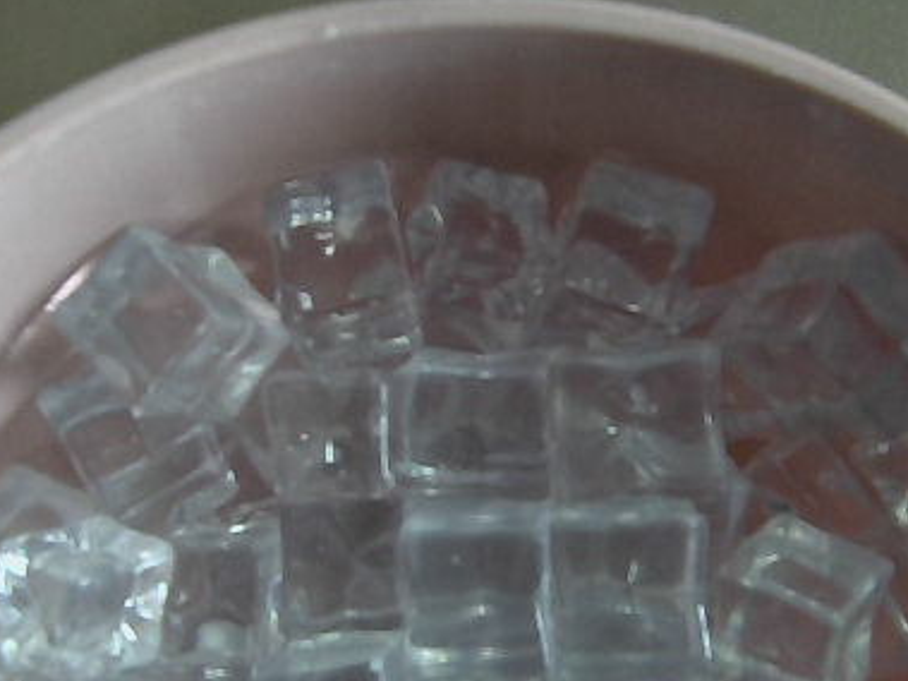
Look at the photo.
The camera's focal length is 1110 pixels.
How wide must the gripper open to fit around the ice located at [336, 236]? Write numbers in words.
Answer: two centimetres
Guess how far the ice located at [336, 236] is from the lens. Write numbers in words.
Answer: seventeen centimetres
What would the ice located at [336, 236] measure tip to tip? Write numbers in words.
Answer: three centimetres
